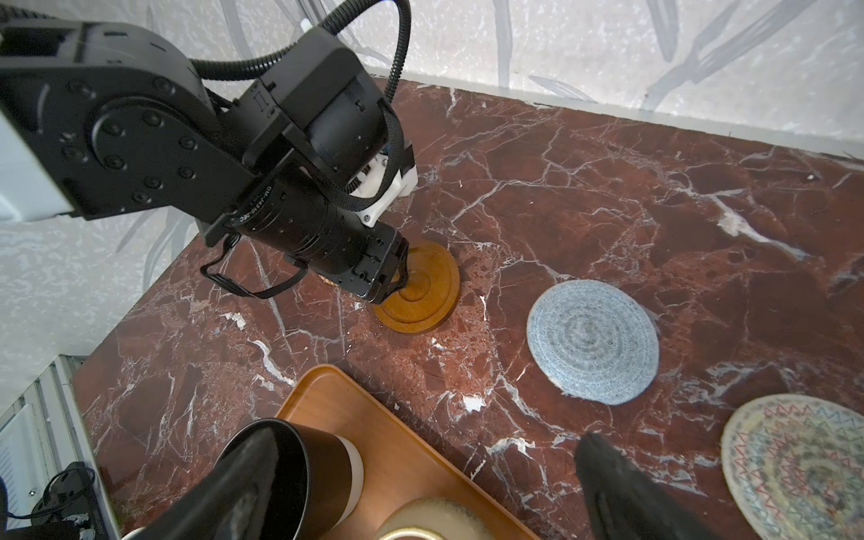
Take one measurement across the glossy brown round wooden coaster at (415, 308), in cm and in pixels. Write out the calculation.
Physical size ~ 10.3 cm
Edges: (398, 331), (448, 251)
Size in the image = sqrt((448 - 398)**2 + (331 - 251)**2) = 94 px
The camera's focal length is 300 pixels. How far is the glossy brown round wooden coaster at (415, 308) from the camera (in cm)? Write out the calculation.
Distance from the camera = focal length * physical size / size in the image = 300 * 10.3 / 94 = 32.9 cm
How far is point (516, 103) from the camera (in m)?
0.44
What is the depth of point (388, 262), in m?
0.27
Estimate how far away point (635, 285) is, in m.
0.29
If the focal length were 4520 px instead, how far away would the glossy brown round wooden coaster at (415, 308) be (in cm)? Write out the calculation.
Distance from the camera = focal length * physical size / size in the image = 4520 * 10.3 / 94 = 495.3 cm
